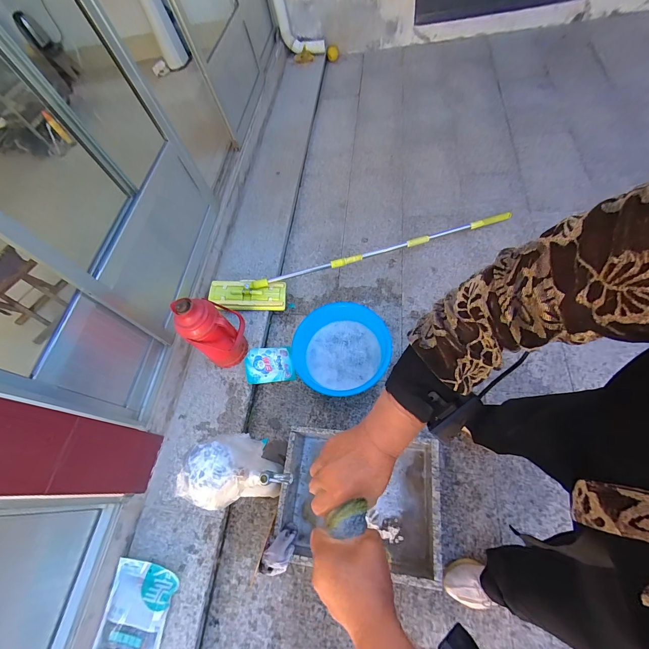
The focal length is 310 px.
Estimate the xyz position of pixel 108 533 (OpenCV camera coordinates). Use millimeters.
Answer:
(-675, 653, 978)

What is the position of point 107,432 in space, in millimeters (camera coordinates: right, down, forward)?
(-657, 328, 949)

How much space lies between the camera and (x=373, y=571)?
0.31 meters

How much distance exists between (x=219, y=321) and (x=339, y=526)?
843mm

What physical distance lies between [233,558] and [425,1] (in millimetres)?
3185

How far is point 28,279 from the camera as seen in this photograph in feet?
4.30

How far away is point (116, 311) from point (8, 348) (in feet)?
5.12

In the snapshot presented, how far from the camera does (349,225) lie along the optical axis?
1.63 metres

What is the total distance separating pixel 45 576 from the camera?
0.85 metres

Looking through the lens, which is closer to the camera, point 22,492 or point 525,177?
point 22,492

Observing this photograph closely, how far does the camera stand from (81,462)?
2.847ft

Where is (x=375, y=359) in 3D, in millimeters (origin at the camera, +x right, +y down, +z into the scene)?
(201, 139, 1240)

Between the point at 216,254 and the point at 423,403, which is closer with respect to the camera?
the point at 423,403

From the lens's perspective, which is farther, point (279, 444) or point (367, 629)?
point (279, 444)

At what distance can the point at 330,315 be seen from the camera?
51.42 inches

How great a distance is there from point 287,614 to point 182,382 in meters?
0.85

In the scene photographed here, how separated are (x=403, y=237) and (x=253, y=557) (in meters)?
1.44

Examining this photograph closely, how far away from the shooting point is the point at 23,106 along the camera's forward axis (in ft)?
6.26

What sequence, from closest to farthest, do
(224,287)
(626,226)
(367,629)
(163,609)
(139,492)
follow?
(626,226) → (367,629) → (163,609) → (139,492) → (224,287)

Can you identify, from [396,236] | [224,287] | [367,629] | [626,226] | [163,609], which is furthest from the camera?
[396,236]

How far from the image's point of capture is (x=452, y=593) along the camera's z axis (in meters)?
0.88

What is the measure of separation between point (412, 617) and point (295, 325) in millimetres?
1049

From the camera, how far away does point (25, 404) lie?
737 millimetres
